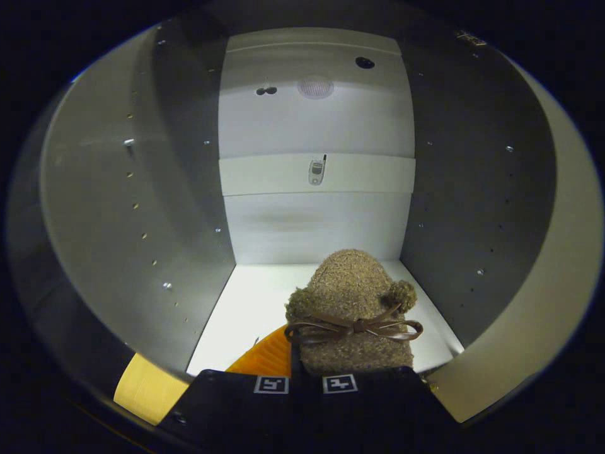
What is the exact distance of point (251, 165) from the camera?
32.1cm

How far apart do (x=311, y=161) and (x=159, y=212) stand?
237mm

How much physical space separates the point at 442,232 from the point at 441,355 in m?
0.193

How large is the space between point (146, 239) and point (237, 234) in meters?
0.220

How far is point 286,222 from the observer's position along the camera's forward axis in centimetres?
36.0

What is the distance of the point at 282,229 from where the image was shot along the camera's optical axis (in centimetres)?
36.6

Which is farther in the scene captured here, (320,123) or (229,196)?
(229,196)

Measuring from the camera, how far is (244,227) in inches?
14.39

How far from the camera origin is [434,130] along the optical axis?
9.03 inches

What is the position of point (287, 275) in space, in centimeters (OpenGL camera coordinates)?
(-2.7, -9.7, -34.9)

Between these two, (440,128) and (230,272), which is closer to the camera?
(440,128)

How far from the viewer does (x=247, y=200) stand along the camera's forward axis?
34.5cm

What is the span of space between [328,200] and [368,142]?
0.134m

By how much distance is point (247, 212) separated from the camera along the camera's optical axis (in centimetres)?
35.4

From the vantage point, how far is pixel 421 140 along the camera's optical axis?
27.4 cm

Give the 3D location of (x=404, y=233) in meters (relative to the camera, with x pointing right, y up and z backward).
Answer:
(0.198, -0.013, -0.366)

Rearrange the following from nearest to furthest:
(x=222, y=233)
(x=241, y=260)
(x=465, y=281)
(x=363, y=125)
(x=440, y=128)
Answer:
(x=465, y=281) < (x=440, y=128) < (x=363, y=125) < (x=222, y=233) < (x=241, y=260)
